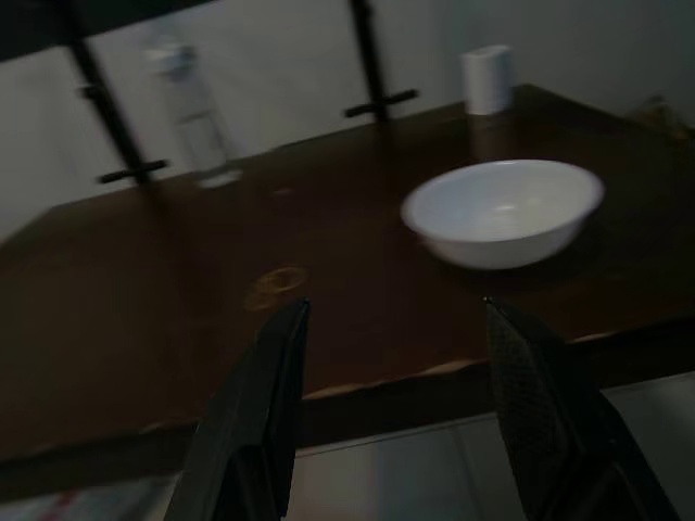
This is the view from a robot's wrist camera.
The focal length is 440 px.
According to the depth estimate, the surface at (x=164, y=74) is 0.67 m from the camera.
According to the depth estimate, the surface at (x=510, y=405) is 0.09 m from the camera.
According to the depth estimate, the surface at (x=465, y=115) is 0.73 m from the camera.
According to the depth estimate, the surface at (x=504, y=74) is 0.67 m from the camera.
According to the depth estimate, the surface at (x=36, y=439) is 0.33 m from the camera.
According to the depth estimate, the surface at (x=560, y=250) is 0.33 m from the camera.
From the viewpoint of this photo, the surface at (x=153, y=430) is 0.30 m away.
